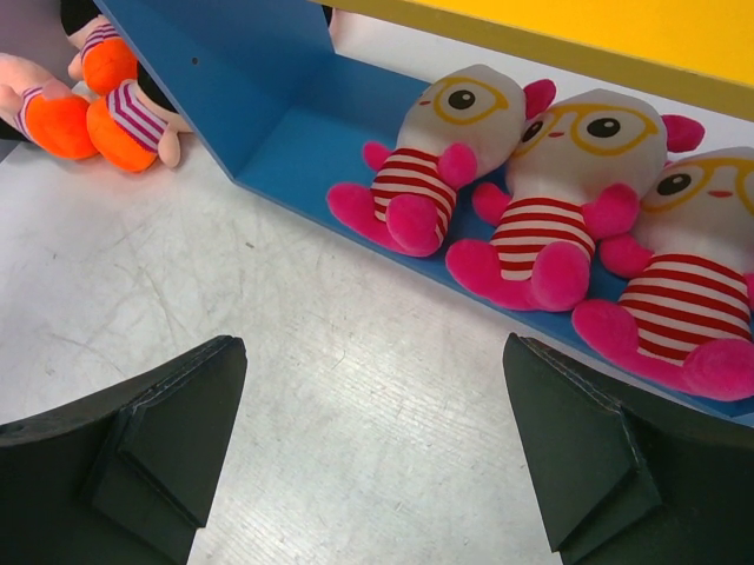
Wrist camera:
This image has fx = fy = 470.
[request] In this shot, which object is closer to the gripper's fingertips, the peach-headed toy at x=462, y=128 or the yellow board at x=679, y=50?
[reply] The yellow board
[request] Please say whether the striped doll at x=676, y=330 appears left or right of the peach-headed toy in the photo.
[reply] Right
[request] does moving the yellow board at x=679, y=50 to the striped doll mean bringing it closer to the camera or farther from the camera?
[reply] Farther
